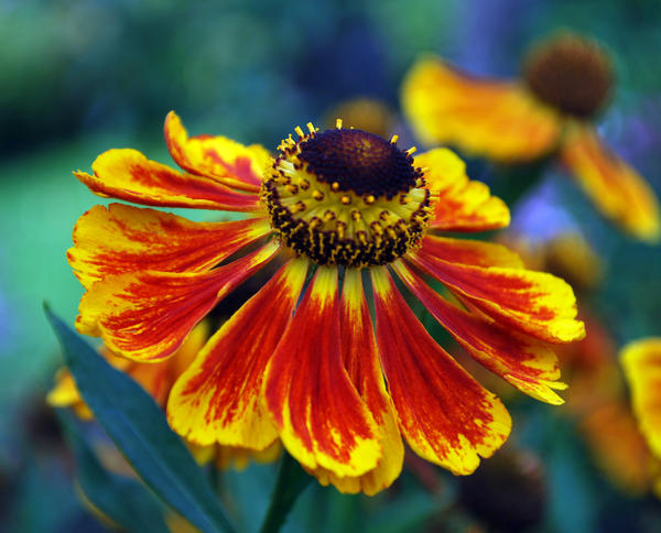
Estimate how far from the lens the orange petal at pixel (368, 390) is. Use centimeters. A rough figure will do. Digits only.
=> 12
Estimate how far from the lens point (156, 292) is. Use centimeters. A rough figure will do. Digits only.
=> 12
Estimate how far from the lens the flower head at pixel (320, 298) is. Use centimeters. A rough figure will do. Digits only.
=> 12
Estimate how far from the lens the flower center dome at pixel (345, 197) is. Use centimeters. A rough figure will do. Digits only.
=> 13
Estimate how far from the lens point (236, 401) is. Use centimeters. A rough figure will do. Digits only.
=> 11
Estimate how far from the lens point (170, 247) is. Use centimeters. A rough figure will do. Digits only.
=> 13
